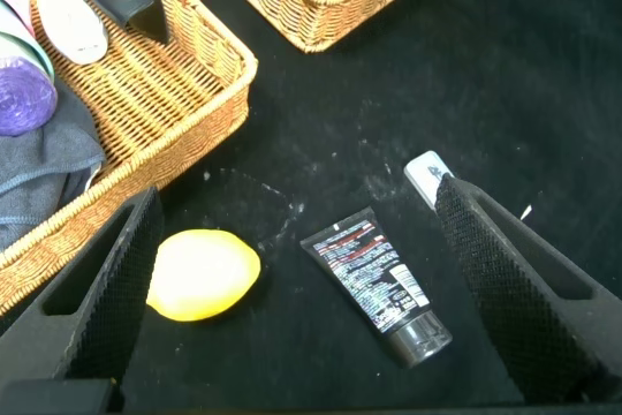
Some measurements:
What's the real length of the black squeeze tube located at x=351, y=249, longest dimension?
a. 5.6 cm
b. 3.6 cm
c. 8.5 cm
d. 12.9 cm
d. 12.9 cm
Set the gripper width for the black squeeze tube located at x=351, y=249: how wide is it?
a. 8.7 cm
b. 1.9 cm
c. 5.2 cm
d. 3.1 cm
c. 5.2 cm
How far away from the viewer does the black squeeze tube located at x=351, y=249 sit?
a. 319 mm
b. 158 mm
a. 319 mm
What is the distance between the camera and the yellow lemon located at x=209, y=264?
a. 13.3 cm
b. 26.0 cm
b. 26.0 cm
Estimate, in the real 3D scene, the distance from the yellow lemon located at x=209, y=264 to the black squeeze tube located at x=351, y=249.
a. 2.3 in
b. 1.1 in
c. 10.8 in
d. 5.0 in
d. 5.0 in
